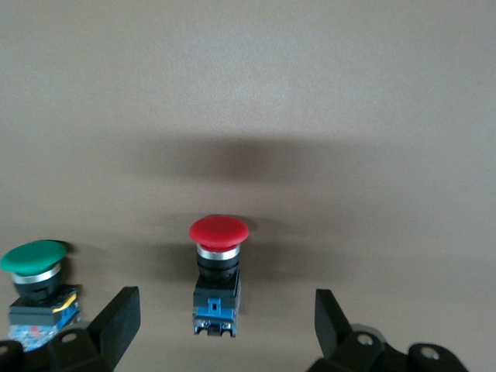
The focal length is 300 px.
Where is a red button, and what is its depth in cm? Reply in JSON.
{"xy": [218, 232], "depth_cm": 19.3}
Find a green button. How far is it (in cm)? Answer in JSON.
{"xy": [32, 259], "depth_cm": 20.7}
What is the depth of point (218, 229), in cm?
19.7
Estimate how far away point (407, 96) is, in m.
0.20
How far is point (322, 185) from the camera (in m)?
0.21
